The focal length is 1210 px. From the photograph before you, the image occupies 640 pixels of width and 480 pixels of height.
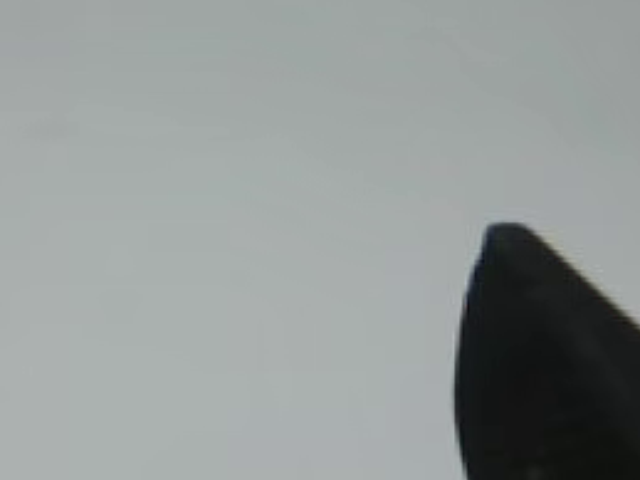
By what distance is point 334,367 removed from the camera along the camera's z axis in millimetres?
344

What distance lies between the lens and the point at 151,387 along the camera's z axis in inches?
13.03

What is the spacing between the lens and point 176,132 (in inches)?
14.74

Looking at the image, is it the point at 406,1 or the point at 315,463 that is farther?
the point at 406,1

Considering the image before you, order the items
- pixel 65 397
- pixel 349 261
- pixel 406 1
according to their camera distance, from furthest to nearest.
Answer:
pixel 406 1, pixel 349 261, pixel 65 397

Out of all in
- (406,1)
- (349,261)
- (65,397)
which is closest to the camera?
(65,397)

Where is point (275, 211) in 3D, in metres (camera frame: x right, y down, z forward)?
(-0.013, -0.008, 0.367)

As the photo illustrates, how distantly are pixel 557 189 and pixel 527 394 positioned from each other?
0.972ft

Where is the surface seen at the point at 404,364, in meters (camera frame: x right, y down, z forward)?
(0.023, 0.034, 0.349)

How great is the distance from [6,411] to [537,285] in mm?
240

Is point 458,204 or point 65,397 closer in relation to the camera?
point 65,397

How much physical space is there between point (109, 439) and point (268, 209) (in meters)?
0.085

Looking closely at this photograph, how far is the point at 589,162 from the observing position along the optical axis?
399mm

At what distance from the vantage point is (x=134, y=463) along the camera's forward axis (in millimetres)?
320

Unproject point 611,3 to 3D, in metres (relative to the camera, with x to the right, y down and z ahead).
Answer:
(0.105, -0.085, 0.439)

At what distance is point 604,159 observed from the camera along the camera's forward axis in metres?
0.401

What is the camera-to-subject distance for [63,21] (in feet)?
1.276

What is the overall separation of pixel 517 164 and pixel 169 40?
0.120m

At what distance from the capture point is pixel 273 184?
37.2 cm

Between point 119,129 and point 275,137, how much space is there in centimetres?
4.9

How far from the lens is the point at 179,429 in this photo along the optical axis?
32.6cm

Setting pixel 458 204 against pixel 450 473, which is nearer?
pixel 450 473
